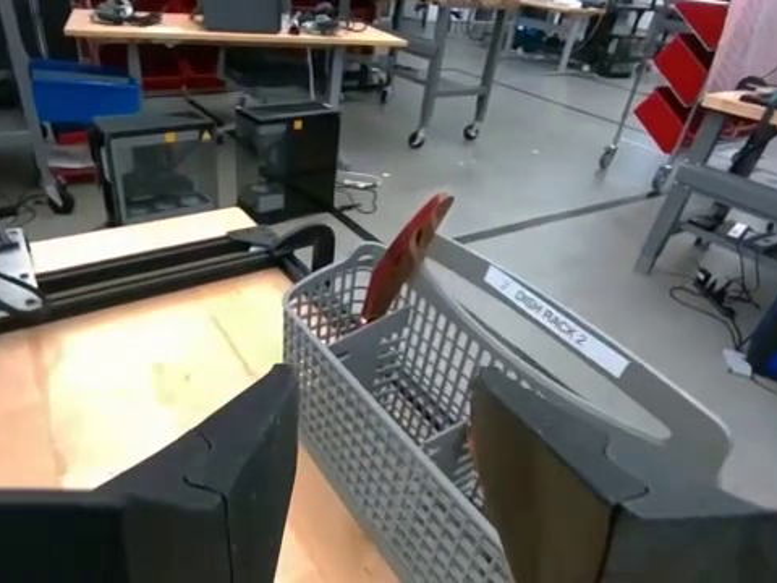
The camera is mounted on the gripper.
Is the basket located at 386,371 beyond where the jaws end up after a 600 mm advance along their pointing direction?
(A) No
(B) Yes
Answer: A
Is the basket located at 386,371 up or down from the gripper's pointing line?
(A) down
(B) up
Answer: A
